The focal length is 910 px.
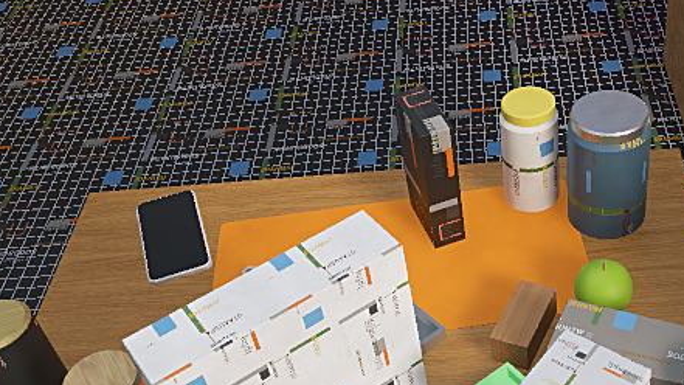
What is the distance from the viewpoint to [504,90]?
2314 millimetres

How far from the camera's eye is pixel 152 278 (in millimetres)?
1070

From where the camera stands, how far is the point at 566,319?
823 millimetres

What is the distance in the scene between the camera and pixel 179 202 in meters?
1.170

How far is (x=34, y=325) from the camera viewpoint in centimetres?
89.7

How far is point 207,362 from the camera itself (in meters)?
0.606
